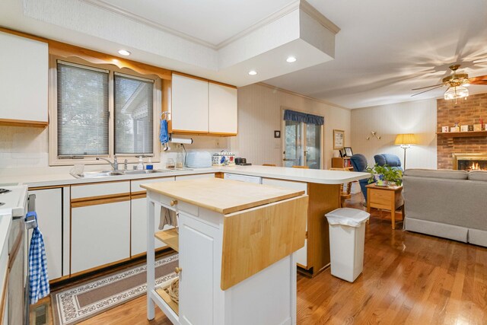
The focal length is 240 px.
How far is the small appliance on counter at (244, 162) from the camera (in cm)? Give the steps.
Opposite edges: (235, 163), (251, 163)
True size ≈ 27.0 cm
Apparent size = 251 - 235 = 16 px
Distance = focal length × true size / apparent size = 240 × 27.0 / 16 = 405.0 cm
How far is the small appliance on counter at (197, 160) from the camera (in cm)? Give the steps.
Opposite edges: (185, 160), (211, 160)
True size ≈ 38.3 cm
Apparent size = 211 - 185 = 26 px
Distance = focal length × true size / apparent size = 240 × 38.3 / 26 = 353.5 cm
